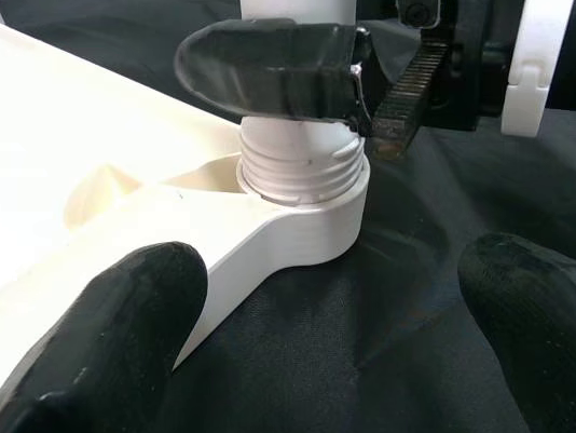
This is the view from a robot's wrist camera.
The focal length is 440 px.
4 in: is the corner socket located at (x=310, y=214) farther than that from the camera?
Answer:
Yes
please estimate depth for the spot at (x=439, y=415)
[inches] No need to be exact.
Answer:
Approximately 5 in.
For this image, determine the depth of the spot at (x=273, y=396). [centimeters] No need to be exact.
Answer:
Approximately 13 cm.
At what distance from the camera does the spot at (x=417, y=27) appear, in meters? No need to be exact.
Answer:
Roughly 0.10 m from the viewpoint.
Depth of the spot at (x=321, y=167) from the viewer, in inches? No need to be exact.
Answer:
Approximately 6 in.
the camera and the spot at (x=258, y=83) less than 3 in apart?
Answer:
No
